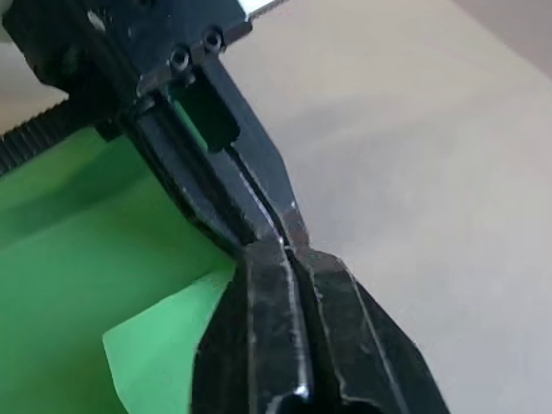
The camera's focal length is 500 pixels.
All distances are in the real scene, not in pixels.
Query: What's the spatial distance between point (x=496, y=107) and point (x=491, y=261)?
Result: Roughly 8 centimetres.
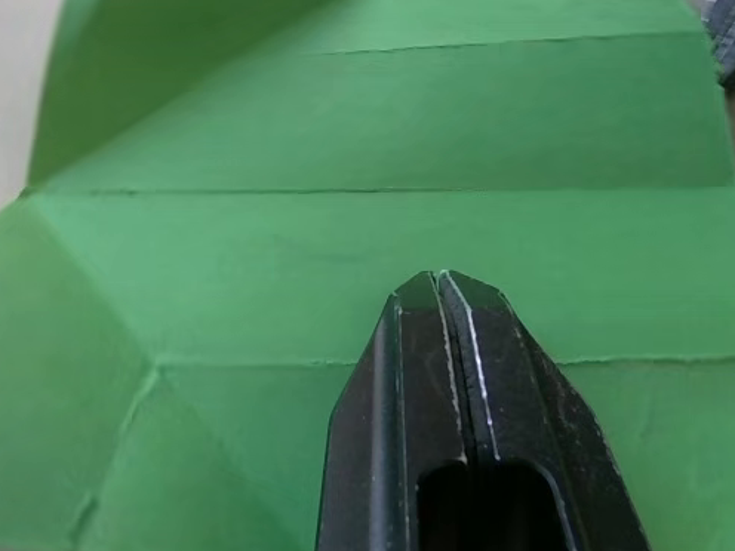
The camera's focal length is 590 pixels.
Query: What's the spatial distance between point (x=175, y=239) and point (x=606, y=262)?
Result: Roughly 8 centimetres.
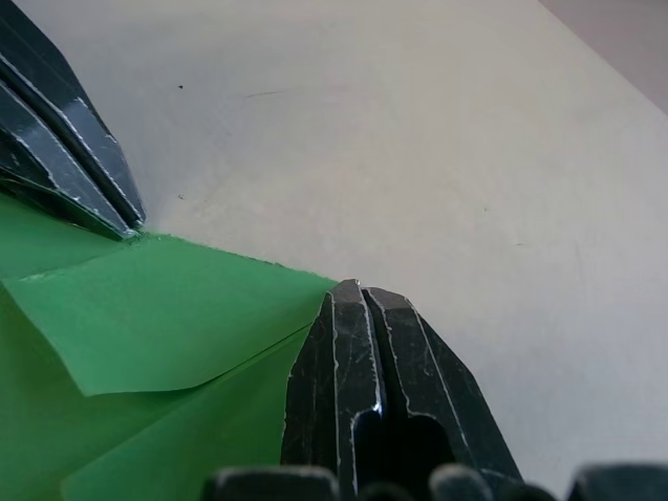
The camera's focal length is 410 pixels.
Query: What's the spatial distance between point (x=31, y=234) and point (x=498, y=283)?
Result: Roughly 12 centimetres.
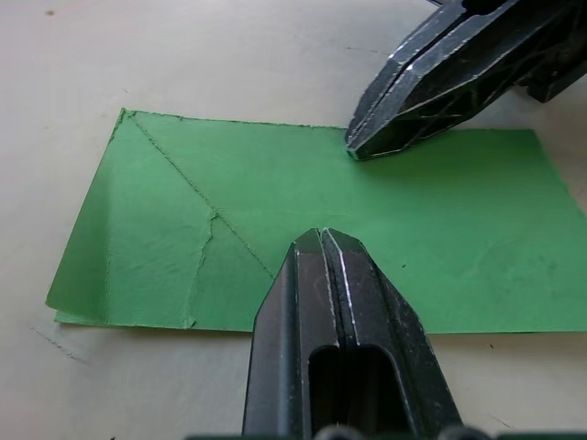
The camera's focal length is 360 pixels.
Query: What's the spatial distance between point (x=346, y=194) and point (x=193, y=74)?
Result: Roughly 8 centimetres.
